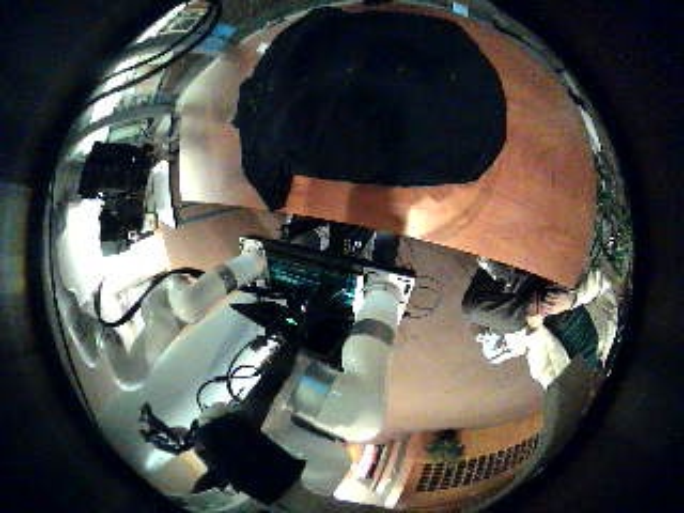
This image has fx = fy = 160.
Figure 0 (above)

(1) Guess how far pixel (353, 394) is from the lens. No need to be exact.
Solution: 17 centimeters.
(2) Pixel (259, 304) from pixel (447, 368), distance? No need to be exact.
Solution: 192 centimeters.
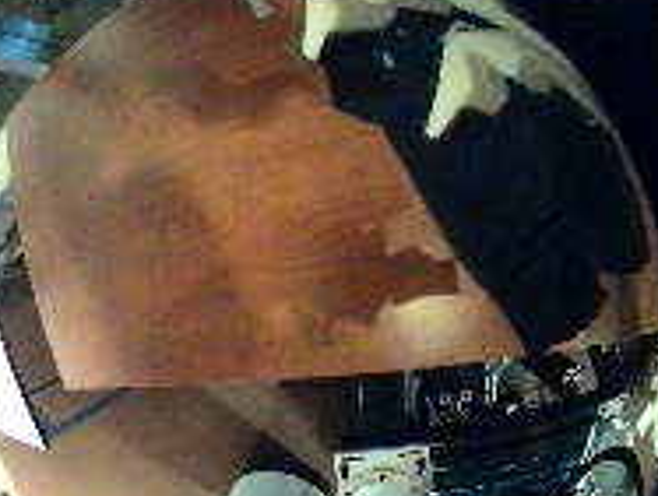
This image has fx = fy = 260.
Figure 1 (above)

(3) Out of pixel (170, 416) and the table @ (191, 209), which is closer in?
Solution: The table @ (191, 209).
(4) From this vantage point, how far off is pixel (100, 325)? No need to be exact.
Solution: 26 centimeters.
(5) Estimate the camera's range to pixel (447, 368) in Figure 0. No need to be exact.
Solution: 124 centimeters.
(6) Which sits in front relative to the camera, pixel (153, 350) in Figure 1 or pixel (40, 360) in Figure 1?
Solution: Pixel (153, 350) in Figure 1.
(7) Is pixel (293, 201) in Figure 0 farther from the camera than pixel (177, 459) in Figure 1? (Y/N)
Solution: N.
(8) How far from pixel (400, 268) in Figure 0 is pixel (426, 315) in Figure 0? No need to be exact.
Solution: 104 centimeters.
